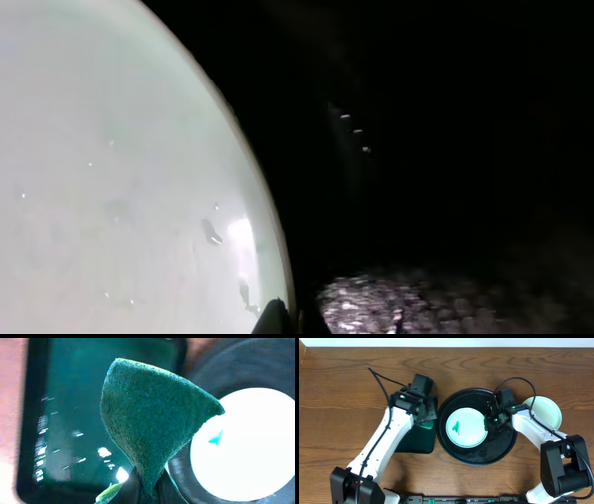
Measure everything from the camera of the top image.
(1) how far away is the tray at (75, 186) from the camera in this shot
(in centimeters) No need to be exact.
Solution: ~12 centimeters
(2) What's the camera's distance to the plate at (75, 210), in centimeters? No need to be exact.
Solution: ~12 centimeters
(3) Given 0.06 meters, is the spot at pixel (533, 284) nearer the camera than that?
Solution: no
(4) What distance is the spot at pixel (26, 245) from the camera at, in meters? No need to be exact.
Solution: ~0.13 meters
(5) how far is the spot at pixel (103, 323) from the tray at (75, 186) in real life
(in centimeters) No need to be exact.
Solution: ~5 centimeters
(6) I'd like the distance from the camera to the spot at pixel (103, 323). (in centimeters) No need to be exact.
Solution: ~13 centimeters
